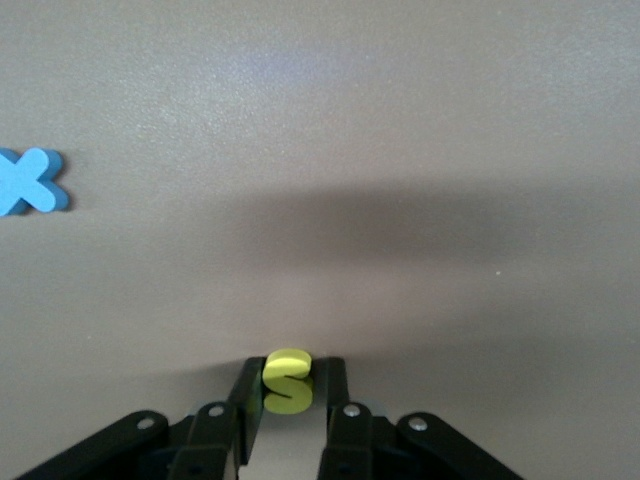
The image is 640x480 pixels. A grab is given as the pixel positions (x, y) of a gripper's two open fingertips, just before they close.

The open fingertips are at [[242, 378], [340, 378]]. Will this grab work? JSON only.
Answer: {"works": true}

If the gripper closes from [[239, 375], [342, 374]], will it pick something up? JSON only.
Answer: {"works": true}

